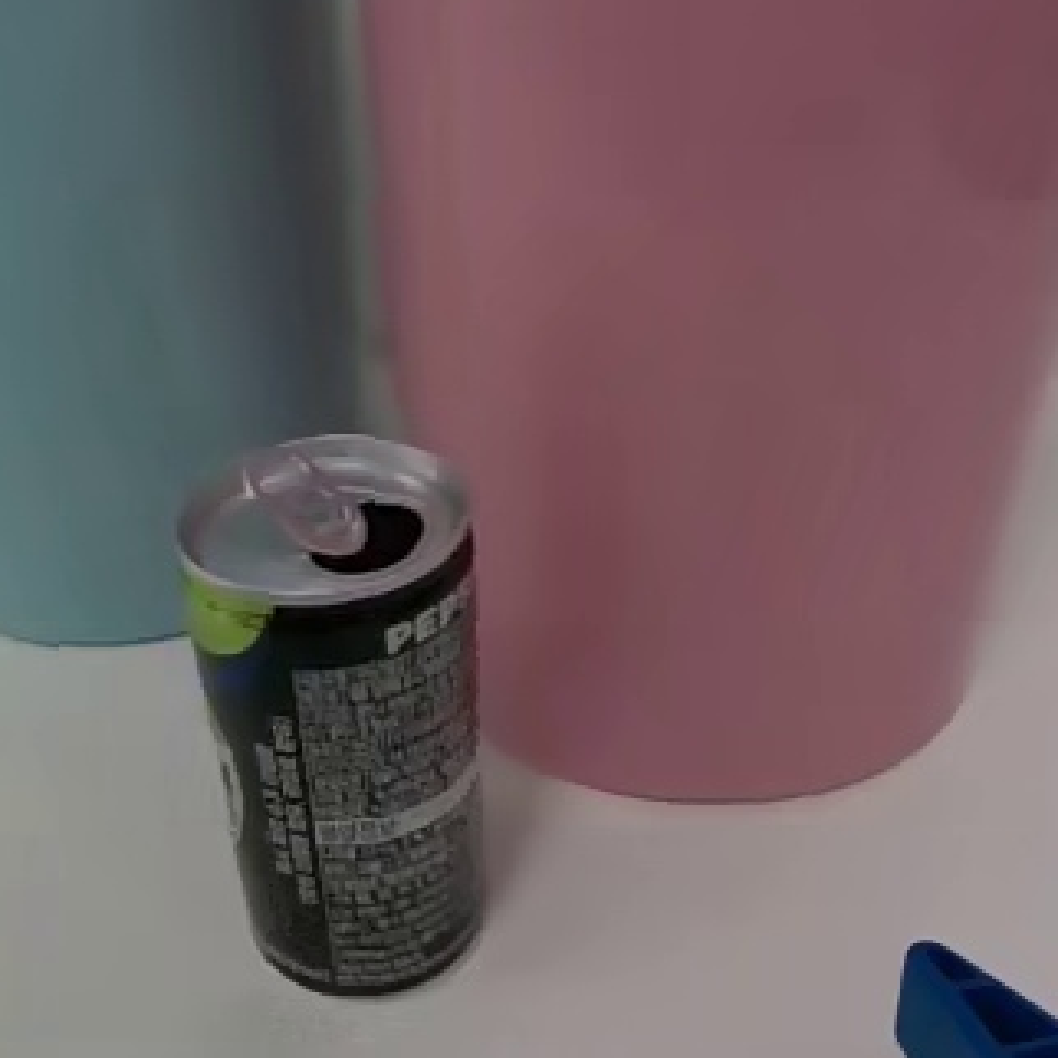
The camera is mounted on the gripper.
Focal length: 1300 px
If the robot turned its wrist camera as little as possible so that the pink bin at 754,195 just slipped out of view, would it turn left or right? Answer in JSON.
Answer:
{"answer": "left"}
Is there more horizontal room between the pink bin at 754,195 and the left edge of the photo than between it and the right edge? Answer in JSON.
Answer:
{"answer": "yes"}
